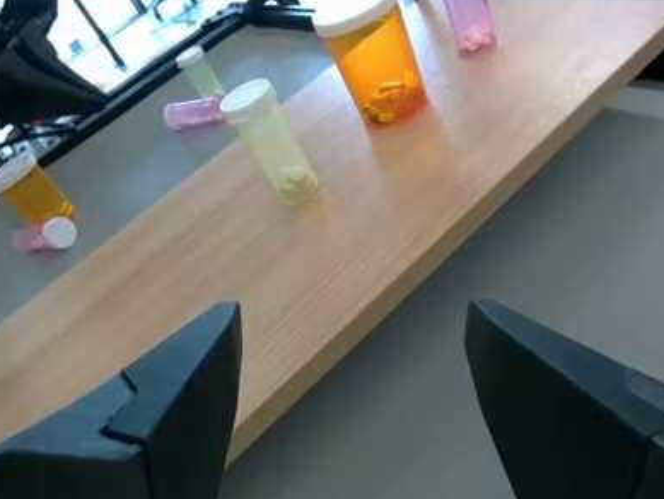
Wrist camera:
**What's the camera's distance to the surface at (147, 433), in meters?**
0.060 meters

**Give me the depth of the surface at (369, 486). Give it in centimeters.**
21.8 centimeters

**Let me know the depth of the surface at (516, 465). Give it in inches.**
3.7 inches

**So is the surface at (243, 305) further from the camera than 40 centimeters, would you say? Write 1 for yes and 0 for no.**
0

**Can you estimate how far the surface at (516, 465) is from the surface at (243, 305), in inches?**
6.8 inches

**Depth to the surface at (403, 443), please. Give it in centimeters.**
22.5 centimeters

